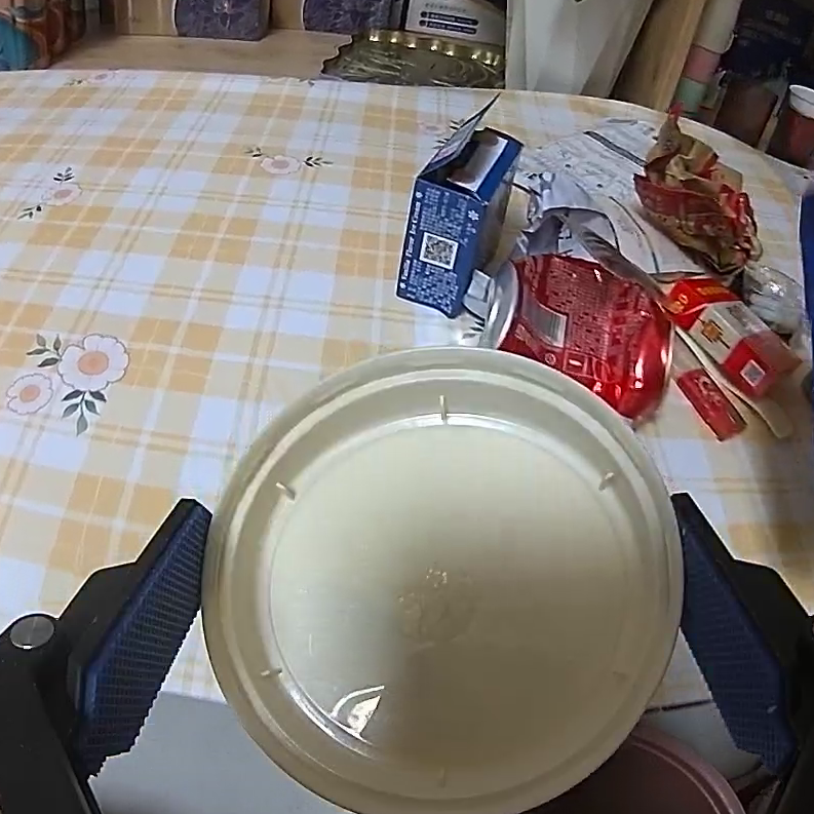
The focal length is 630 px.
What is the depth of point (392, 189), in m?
0.459
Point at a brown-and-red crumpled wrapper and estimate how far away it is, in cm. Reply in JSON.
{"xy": [697, 198], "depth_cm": 38.2}
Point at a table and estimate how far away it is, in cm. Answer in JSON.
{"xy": [25, 265], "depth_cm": 33.7}
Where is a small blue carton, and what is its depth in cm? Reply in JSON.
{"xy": [458, 224], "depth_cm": 32.6}
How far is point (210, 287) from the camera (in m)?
0.351
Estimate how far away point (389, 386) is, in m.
0.125
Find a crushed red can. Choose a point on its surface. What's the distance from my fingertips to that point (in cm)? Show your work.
Where the fingertips would meet: pixel (429, 494), depth ≈ 13.1 cm
Crushed red can: pixel (584, 332), depth ≈ 32.4 cm
Ahead = object depth − fingertip depth = 32.4 − 13.1 = 19.3 cm
Right of the fingertips ≈ 8.1 cm
Down from the fingertips ≈ -3.4 cm
Straight-line distance = √(ahead² + right² + down²) = √(19.3² + 8.1² + (-3.4)²) = 21.2 cm
